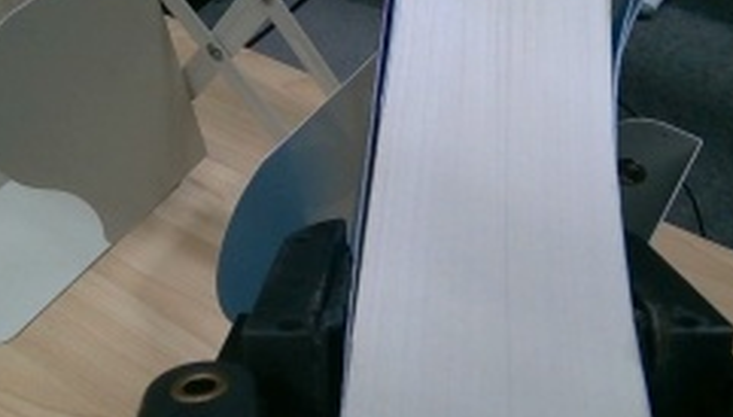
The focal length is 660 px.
As far as I can tell, the point at (634,141) is 19 cm from the camera.
Looking through the camera, the point at (460,193) is about 8 cm away.
The vector from the point at (123,336) to the point at (634,68) has a length of 133 cm.
Of the point at (640,86) and the point at (65,385), the more remote from the camera is the point at (640,86).
In this image, the point at (634,68) is behind the point at (123,336) by roughly 107 cm.
From the viewpoint of this photo, the point at (679,238) is 36 cm away.
